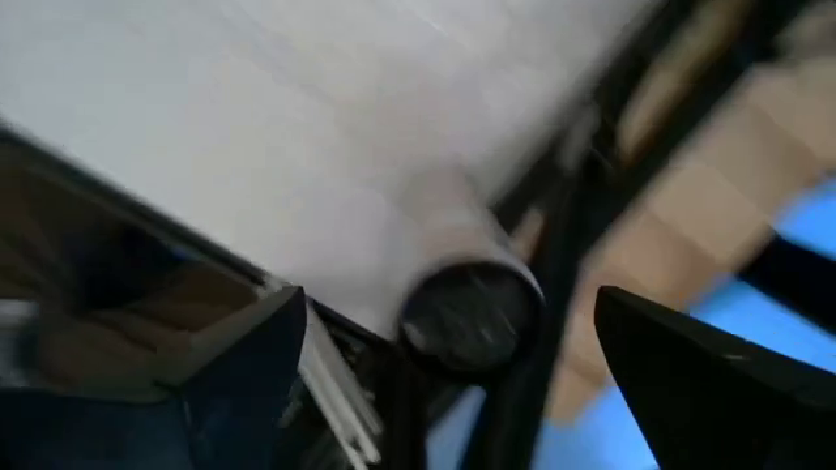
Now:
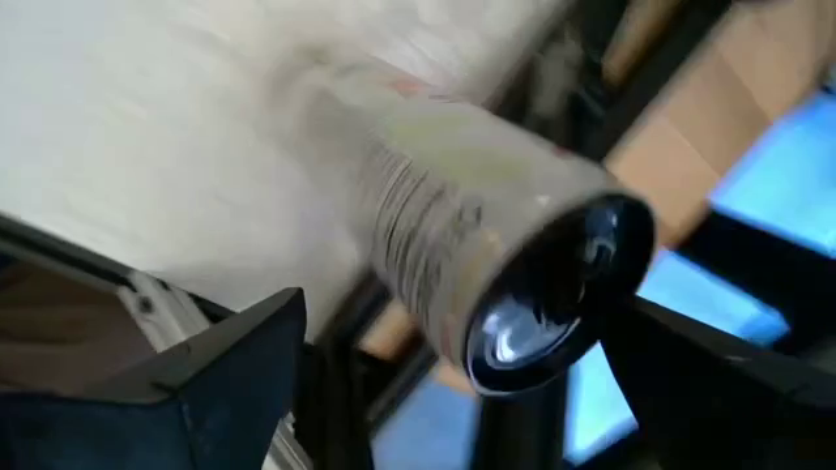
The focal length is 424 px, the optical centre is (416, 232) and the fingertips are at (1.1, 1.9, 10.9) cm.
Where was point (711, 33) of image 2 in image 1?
[727, 95]
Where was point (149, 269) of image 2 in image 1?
[285, 275]
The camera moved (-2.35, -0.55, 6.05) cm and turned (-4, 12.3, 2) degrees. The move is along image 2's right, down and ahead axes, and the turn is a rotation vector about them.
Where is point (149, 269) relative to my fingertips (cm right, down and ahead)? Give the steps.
Match in image 1: (285, 275)
Lens distortion: small, but the shift is too small to rely on once the turn is undone
Estimated depth ≈ 22.7 cm
Right of the camera ≈ -14.5 cm
Down from the camera ≈ 2.0 cm
Offset = (right, down, depth) - fingertips = (-14.5, 2.0, 22.7) - (1.1, 1.9, 10.9) = (-15.6, 0.1, 11.8) cm
Is that point where the fingertips would close? no
